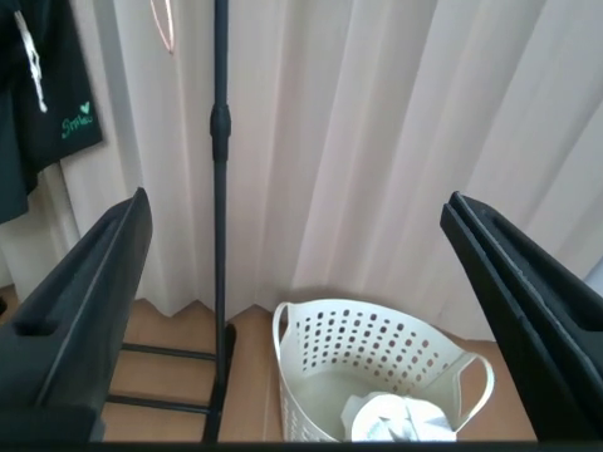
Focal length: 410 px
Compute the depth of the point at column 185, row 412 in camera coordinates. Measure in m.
1.096 m

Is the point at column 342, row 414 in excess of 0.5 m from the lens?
yes

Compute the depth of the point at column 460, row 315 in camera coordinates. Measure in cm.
137.1 cm

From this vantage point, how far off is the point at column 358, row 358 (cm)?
118.8 cm

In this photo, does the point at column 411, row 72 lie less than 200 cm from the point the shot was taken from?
yes

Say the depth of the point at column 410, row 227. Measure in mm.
1132 mm

